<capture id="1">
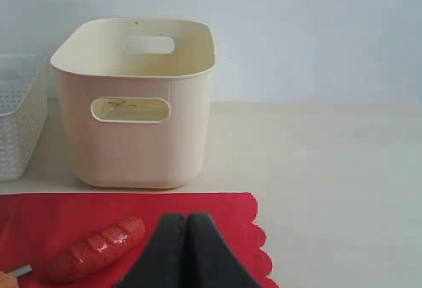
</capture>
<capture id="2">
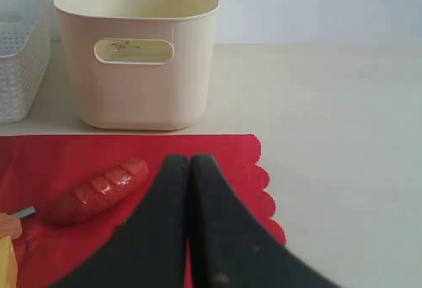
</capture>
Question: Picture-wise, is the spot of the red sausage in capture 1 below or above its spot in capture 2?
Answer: Below

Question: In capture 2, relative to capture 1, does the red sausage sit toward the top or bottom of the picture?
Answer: Top

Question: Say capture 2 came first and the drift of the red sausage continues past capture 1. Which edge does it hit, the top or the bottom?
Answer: The bottom

